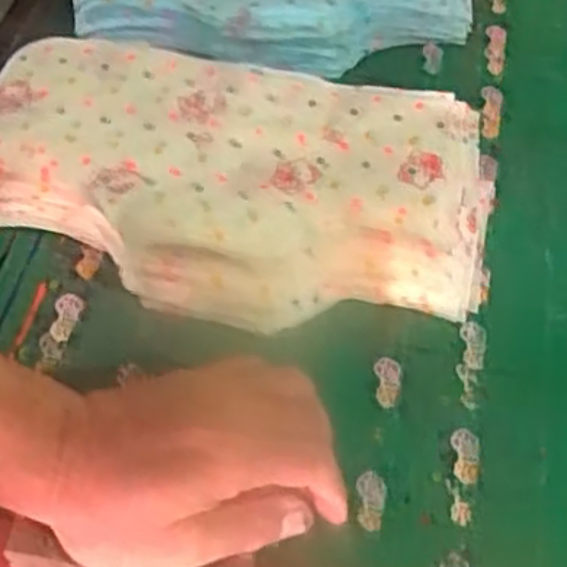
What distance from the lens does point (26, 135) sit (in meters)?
0.59

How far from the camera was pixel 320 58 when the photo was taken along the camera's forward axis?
0.71 meters

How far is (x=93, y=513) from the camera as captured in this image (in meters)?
0.41

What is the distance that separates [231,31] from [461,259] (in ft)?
0.84

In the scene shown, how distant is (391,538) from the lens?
0.51m

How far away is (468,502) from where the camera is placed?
0.53 metres

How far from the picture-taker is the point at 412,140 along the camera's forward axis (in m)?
0.60

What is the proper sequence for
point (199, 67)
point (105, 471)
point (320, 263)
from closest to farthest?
point (105, 471)
point (320, 263)
point (199, 67)

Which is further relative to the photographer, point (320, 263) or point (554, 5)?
point (554, 5)

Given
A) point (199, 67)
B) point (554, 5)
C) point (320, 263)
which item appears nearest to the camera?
point (320, 263)

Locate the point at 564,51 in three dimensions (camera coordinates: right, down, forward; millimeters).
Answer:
(240, -197, 776)

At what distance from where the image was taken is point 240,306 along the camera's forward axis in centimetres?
55.7

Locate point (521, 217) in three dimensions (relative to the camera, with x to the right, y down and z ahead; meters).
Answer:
(0.177, -0.049, 0.685)

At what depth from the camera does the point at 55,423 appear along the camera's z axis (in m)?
0.41

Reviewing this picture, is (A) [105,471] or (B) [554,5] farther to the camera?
(B) [554,5]

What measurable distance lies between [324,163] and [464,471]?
20.6 centimetres

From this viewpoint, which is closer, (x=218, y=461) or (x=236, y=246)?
(x=218, y=461)

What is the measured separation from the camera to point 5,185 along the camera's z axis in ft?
1.91

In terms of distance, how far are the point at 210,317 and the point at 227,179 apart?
8.5 cm

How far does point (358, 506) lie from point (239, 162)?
223 millimetres

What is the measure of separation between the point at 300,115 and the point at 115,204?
0.465 feet

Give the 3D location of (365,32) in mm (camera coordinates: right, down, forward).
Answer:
(66, -202, 735)

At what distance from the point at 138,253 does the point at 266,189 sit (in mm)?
87
